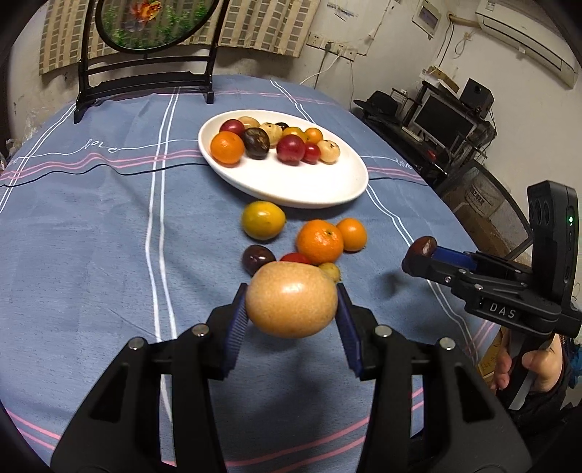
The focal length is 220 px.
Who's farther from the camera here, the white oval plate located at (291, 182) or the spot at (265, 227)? The white oval plate located at (291, 182)
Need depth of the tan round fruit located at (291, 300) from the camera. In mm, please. 94 mm
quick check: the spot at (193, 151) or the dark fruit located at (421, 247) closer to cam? The dark fruit located at (421, 247)
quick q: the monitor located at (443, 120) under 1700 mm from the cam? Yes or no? Yes
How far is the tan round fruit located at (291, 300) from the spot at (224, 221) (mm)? 152 mm
